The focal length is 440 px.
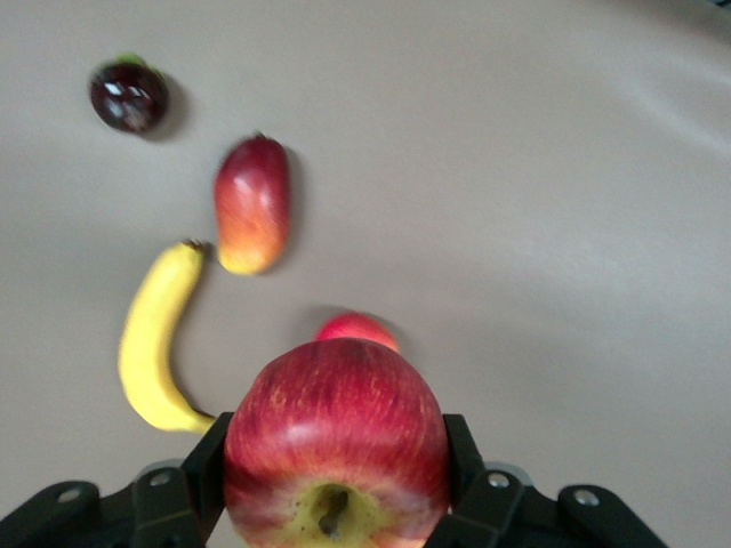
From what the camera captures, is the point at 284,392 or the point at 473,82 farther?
the point at 473,82

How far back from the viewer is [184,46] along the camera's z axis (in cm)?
40.2

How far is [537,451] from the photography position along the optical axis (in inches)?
17.99

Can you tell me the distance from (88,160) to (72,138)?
0.024 meters

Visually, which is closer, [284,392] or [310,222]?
[284,392]

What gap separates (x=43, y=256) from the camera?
0.426 meters

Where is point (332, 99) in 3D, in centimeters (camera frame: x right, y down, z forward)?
(-3.4, -16.6, 41.0)

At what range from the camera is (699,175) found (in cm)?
42.1

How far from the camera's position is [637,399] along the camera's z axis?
451 millimetres

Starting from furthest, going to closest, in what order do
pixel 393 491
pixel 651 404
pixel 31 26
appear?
pixel 651 404 → pixel 31 26 → pixel 393 491

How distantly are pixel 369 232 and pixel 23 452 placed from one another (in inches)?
16.57

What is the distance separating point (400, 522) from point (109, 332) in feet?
1.357

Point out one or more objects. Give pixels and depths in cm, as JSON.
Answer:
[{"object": "yellow banana", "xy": [154, 343], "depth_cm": 40.6}, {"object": "deep-red apple", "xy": [334, 445], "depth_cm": 11.6}]

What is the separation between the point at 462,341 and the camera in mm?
441

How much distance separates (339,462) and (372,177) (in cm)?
33.6

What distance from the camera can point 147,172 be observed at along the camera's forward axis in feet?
1.370

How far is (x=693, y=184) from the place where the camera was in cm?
42.2

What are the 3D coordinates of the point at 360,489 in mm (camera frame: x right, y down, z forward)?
(-2, 57, 119)
